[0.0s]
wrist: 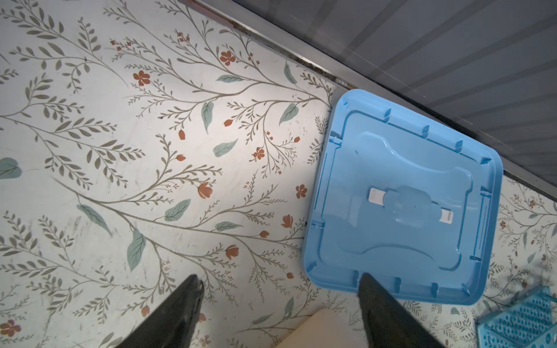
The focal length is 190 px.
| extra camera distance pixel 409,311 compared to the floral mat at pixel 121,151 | 10 centimeters |
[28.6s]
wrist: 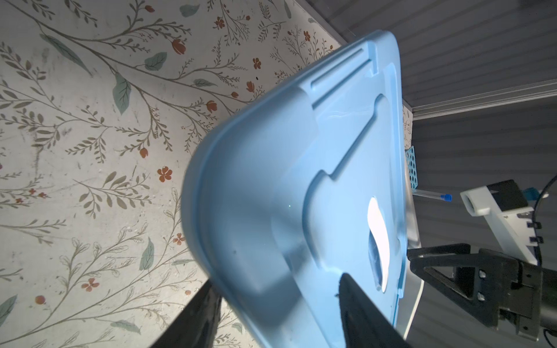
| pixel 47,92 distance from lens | 18 centimeters |
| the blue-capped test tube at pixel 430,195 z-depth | 50 centimeters |
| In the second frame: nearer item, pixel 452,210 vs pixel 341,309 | pixel 341,309 |
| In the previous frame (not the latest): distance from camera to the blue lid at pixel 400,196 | 29 centimeters |
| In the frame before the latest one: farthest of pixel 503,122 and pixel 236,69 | pixel 503,122 |
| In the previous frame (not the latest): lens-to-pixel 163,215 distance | 21 centimeters |
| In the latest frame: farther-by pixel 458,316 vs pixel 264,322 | 58 centimeters |
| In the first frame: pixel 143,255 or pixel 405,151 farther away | pixel 405,151 |
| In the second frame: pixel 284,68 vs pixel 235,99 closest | pixel 235,99 |
